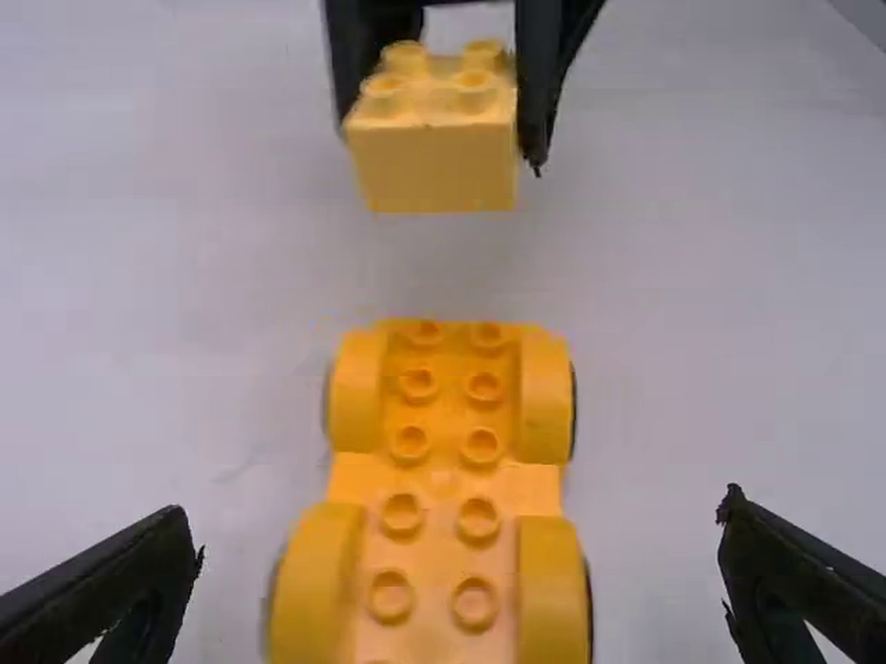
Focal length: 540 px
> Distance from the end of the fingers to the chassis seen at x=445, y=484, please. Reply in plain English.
That's about 2.2 cm.
